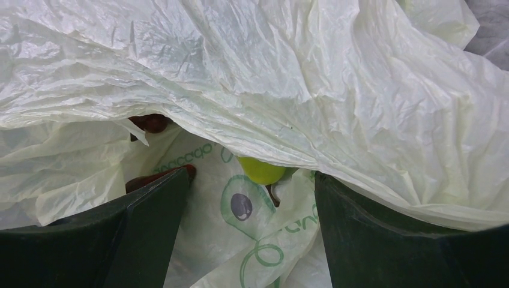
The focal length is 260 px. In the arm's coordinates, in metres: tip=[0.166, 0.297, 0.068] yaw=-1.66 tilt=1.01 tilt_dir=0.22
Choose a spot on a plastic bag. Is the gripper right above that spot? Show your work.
Plastic bag: at (310, 82)
Going straight down, the gripper lands at: (275, 172)
Gap right in the picture ≈ 0.044 m
Gap up in the picture ≈ 0.041 m
Picture right, in the arm's axes = (cos(yaw), sin(yaw)) = (cos(-1.66), sin(-1.66)) = (-0.089, -0.996)
Picture up, in the arm's axes = (-sin(yaw), cos(yaw)) = (0.996, -0.089)
Move = gap right * picture right + gap up * picture up = 0.044 * (-0.089, -0.996) + 0.041 * (0.996, -0.089) = (0.037, -0.047) m
New position = tip + move = (0.166, 0.297) + (0.037, -0.047) = (0.203, 0.250) m
Length of the move = sqrt(0.037^2 + (-0.047)^2) = 0.060 m
Lined up (within 0.02 m)? 0.060 >= 0.02, so no
